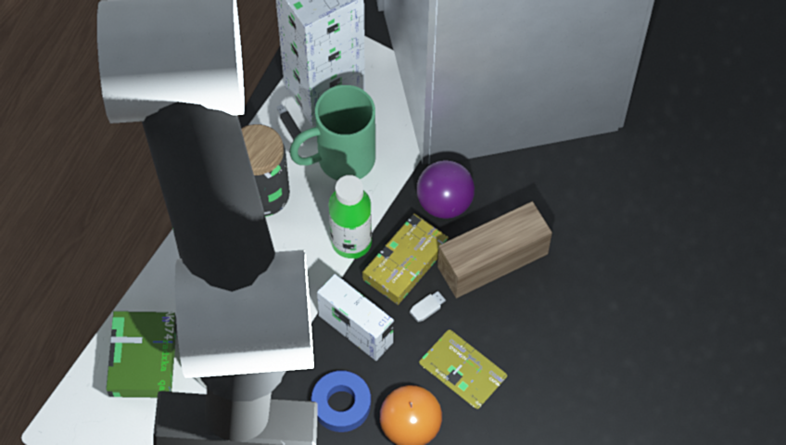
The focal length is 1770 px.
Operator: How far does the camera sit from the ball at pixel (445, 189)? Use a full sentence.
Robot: The distance between the lens and the ball at pixel (445, 189) is 2.02 m.
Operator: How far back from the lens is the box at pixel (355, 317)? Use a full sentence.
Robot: The range from the camera to the box at pixel (355, 317) is 1.94 m.
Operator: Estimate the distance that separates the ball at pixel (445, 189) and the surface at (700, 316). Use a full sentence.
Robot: The segment joining the ball at pixel (445, 189) and the surface at (700, 316) has a length of 0.32 m.
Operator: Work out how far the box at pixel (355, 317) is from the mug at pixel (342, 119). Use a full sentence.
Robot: From the box at pixel (355, 317) to the mug at pixel (342, 119) it is 0.27 m.
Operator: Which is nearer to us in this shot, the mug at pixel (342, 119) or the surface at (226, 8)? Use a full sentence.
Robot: Comparing the mug at pixel (342, 119) with the surface at (226, 8), the nearer to the camera is the surface at (226, 8).
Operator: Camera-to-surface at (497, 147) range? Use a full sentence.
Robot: The surface at (497, 147) lies at roughly 2.10 m from the camera.
